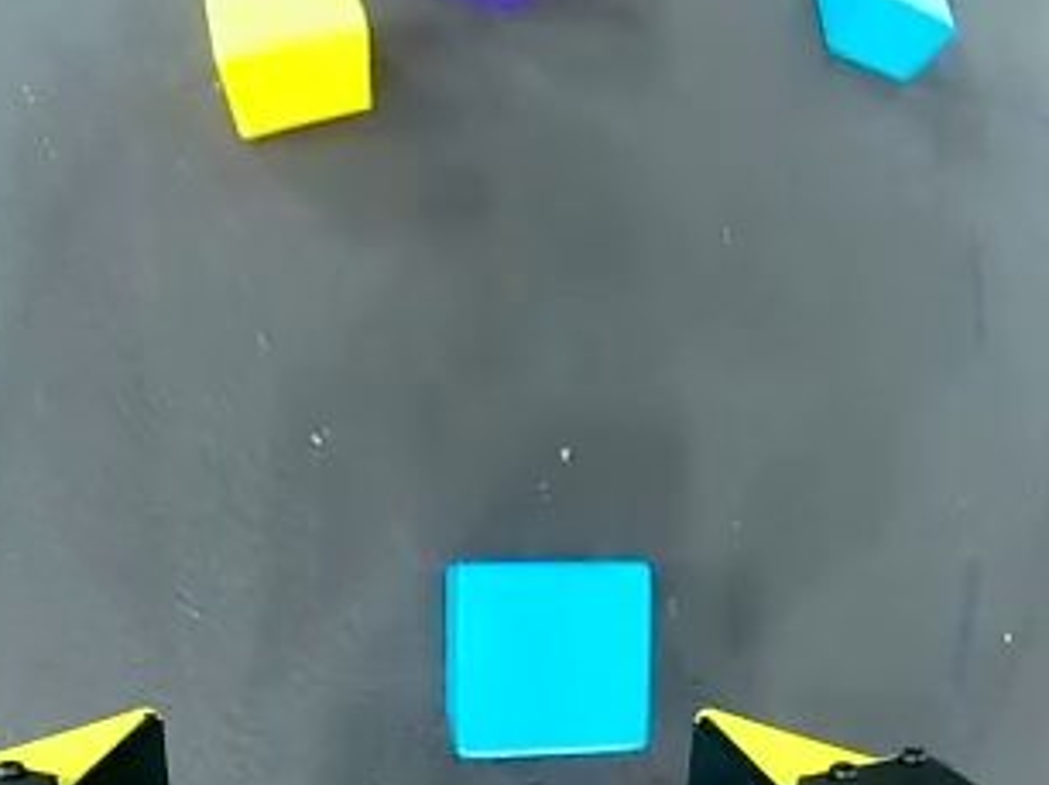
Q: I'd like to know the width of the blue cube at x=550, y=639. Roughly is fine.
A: about 3 centimetres
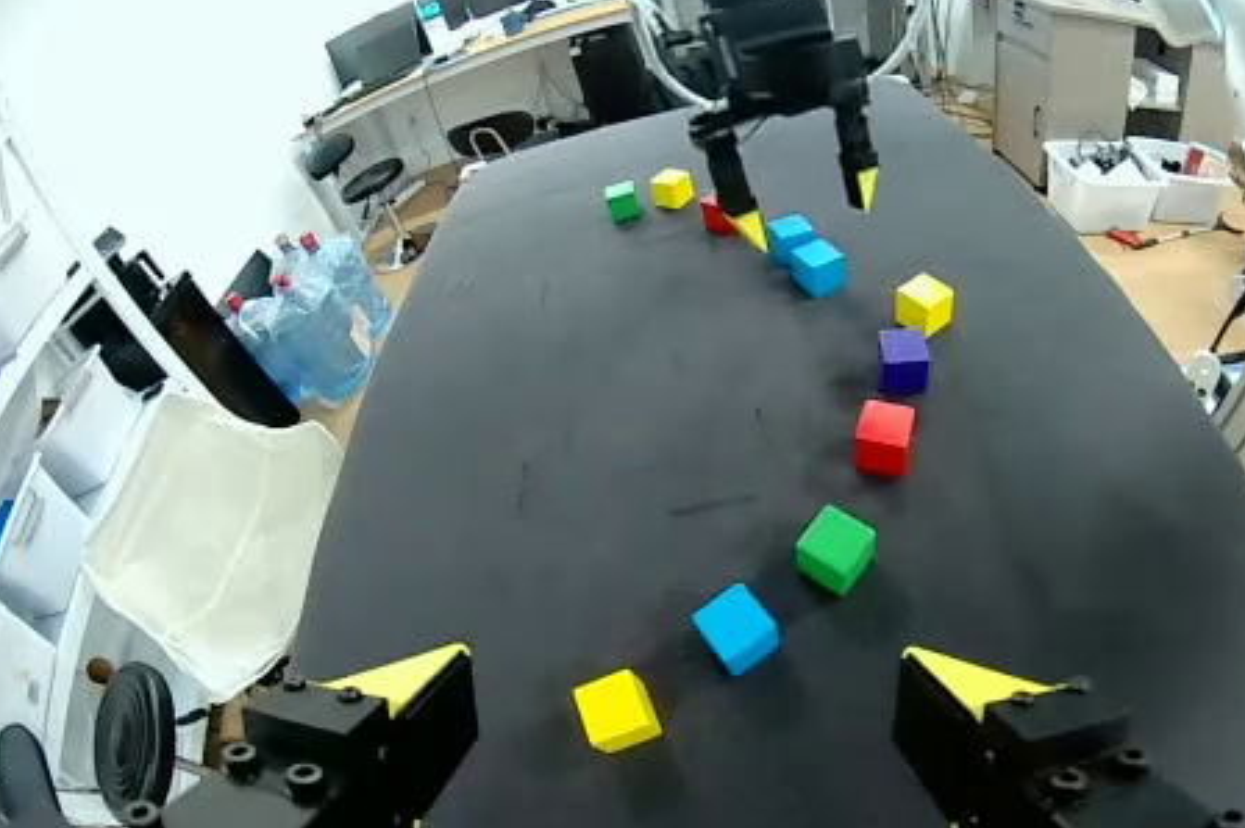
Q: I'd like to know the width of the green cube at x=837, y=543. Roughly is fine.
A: about 4 centimetres
